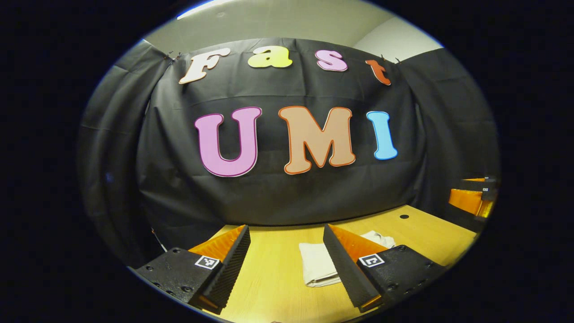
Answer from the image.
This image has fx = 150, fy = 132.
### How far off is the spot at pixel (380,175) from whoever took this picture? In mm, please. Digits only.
626

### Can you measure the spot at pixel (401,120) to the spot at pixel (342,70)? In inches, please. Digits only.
17.8

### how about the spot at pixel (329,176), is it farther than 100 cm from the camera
no

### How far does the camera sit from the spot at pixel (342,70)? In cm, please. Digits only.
54.9

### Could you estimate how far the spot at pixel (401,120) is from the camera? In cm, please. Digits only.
58.0

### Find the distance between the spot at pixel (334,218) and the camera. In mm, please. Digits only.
649

